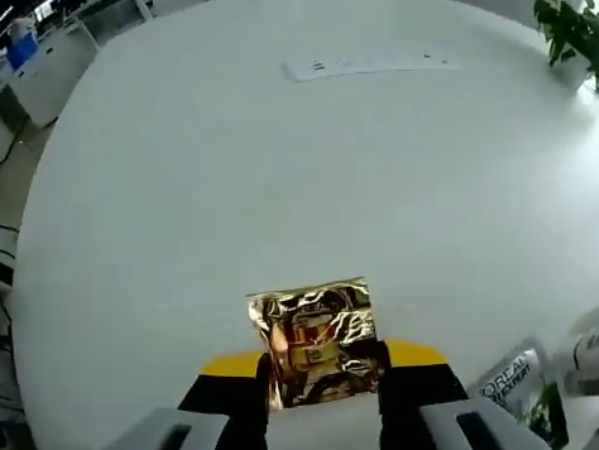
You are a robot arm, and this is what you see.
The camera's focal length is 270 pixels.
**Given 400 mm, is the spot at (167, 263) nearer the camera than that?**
yes

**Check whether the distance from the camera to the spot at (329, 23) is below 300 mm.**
no

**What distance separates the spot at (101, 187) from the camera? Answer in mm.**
The depth is 241 mm.

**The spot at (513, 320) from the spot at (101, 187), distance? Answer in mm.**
It comes to 431 mm.

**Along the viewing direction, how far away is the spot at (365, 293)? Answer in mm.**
The camera is 124 mm from the spot at (365, 293).

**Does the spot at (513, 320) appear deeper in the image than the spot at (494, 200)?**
no

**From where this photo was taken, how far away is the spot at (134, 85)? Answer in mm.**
Depth: 340 mm.

